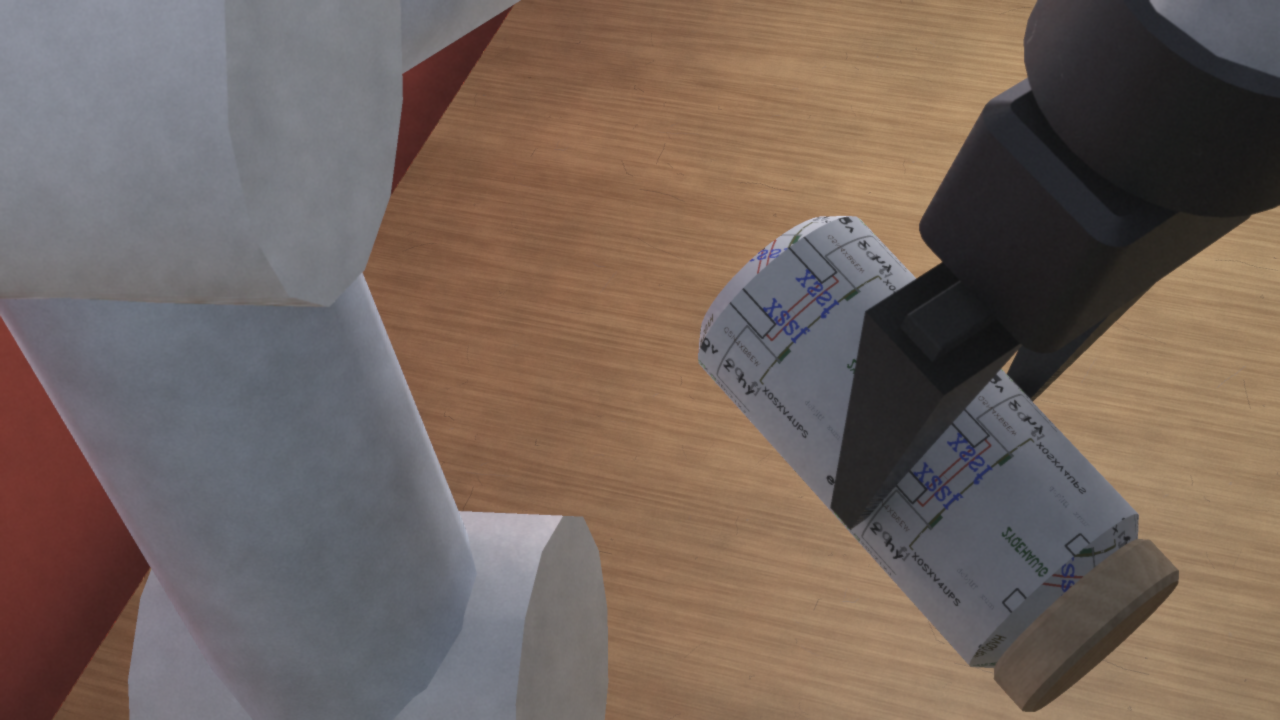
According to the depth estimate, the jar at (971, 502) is 65.0 cm from the camera.
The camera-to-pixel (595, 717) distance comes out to 78.3 cm.
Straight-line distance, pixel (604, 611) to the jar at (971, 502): 17.6 cm.
